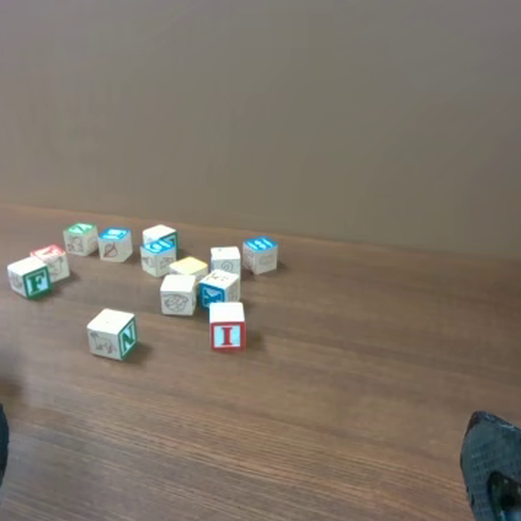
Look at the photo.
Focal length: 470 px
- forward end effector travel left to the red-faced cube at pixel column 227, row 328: 27.1 cm
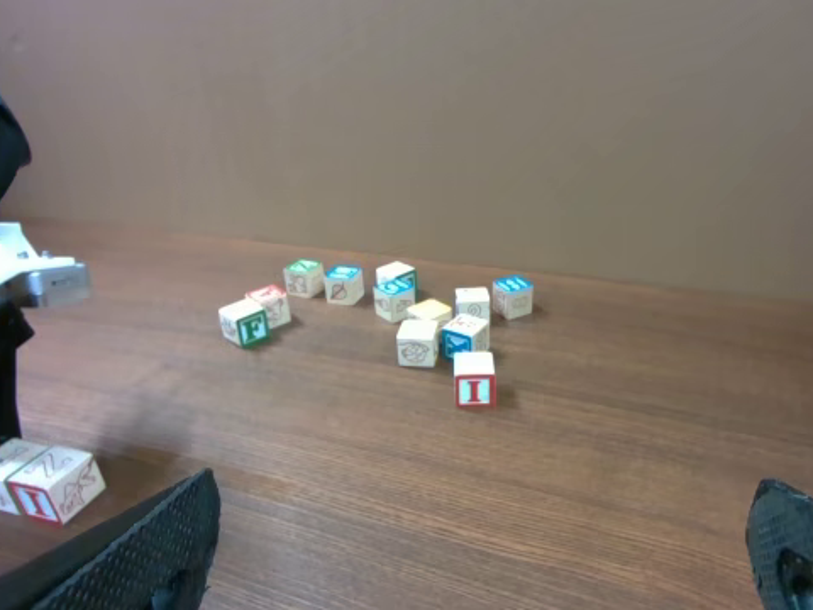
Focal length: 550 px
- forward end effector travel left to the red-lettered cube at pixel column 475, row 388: 27.1 cm
